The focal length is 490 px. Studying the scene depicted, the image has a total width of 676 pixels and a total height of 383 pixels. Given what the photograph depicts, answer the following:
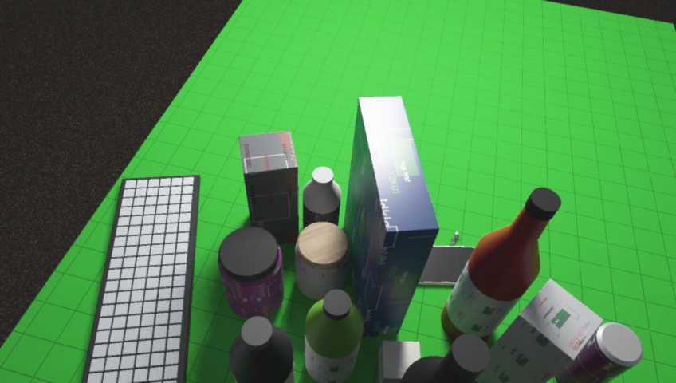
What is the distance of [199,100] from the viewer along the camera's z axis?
38.55 inches

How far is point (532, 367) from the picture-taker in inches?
21.55

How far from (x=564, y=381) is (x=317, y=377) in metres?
0.330

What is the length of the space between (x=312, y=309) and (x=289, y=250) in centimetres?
21.7

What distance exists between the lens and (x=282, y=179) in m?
0.657

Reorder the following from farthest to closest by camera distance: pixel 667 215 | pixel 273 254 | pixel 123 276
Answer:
pixel 667 215
pixel 123 276
pixel 273 254

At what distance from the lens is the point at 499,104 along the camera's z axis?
102.3 cm

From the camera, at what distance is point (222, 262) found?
2.007 feet

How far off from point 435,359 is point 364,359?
9.21 inches

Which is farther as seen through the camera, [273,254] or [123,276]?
[123,276]

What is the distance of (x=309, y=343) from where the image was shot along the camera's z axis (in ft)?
1.841

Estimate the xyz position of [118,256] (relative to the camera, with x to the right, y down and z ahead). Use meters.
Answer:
(-0.332, 0.098, 0.734)

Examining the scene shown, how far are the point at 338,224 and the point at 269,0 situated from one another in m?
0.707

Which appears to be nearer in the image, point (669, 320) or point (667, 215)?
point (669, 320)

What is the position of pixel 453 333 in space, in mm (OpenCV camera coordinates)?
(163, 200, 686)

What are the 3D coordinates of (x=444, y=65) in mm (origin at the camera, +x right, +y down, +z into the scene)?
(240, -283, 1095)

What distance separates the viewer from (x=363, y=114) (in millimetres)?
581

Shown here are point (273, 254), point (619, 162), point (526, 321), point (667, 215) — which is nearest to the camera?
point (526, 321)

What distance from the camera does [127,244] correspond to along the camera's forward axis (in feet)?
2.452

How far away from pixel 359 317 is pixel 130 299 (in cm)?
34.9

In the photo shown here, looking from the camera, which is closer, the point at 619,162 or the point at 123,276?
the point at 123,276

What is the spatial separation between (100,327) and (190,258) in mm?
152

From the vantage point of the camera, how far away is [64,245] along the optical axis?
5.269 feet
